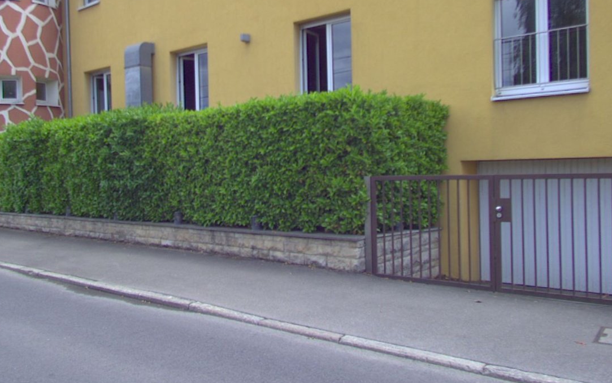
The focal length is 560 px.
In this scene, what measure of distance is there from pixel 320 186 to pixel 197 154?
2.57 meters

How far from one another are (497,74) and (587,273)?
3.33 meters

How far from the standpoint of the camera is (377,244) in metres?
8.20

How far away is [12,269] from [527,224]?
871cm

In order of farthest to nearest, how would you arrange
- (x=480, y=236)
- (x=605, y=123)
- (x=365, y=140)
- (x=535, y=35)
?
1. (x=480, y=236)
2. (x=535, y=35)
3. (x=605, y=123)
4. (x=365, y=140)

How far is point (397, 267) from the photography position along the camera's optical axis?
7982mm

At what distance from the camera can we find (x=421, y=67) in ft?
33.5

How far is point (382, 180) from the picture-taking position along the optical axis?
8040 mm

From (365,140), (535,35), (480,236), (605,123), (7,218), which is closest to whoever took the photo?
(365,140)

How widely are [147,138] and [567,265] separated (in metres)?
7.45

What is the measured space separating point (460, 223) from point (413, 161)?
173 centimetres

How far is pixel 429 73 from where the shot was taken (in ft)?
33.2

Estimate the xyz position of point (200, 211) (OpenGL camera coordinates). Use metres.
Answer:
(-1.89, -0.35, -9.97)

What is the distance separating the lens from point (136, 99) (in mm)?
13830

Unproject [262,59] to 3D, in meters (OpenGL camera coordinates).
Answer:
(-0.96, 2.79, -12.16)

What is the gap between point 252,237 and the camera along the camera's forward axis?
9.08 meters

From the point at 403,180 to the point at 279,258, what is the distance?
226 centimetres

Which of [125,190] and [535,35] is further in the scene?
[125,190]

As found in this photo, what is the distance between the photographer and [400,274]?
8875 mm

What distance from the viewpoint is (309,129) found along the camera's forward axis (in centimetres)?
848

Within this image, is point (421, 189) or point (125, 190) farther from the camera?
point (125, 190)

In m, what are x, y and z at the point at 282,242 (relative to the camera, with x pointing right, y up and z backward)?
(-0.39, -0.77, -8.78)

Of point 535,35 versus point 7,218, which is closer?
point 535,35
